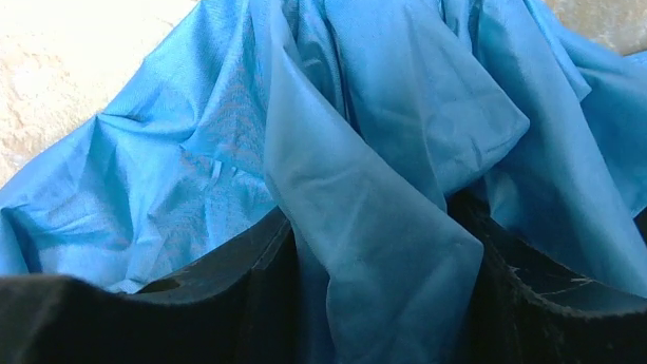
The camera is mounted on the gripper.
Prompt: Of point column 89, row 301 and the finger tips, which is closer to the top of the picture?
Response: the finger tips

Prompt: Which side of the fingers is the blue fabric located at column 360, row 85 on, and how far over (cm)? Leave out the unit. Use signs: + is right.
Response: -0.4

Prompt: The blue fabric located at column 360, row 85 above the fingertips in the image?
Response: yes

